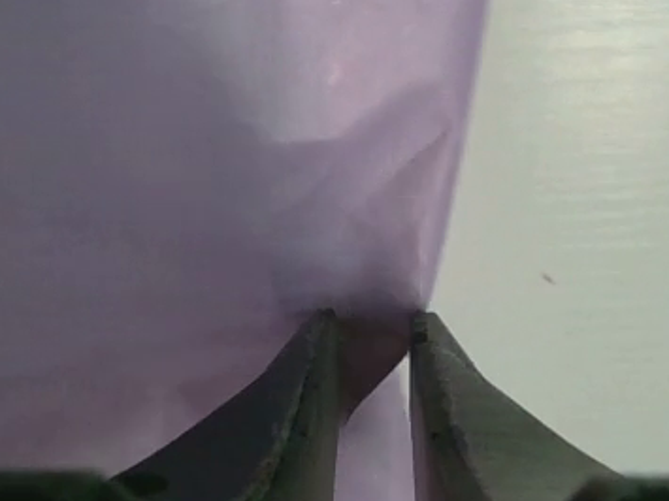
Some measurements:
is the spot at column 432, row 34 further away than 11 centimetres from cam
Yes.
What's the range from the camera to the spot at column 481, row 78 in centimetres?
14.5 centimetres.
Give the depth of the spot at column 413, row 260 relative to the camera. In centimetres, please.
16.3 centimetres.
